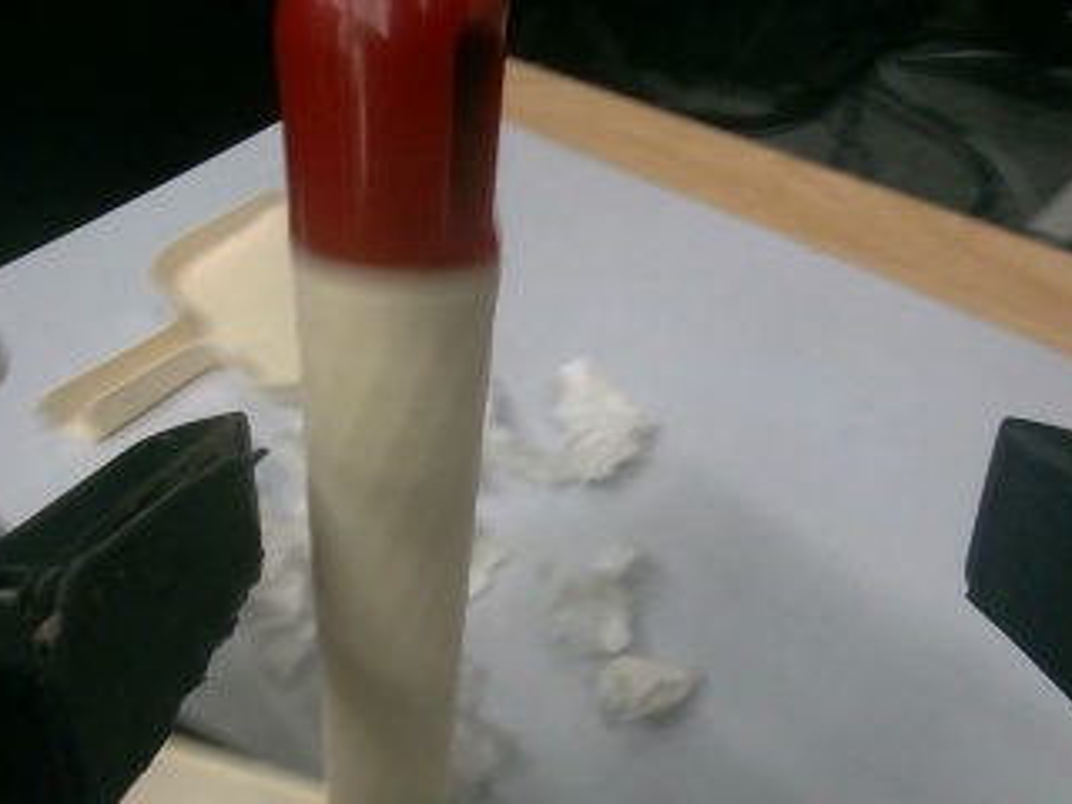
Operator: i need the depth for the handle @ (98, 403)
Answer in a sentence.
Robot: The depth is 35 cm.
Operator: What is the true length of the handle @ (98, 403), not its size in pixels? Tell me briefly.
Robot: Estimated 8 cm.
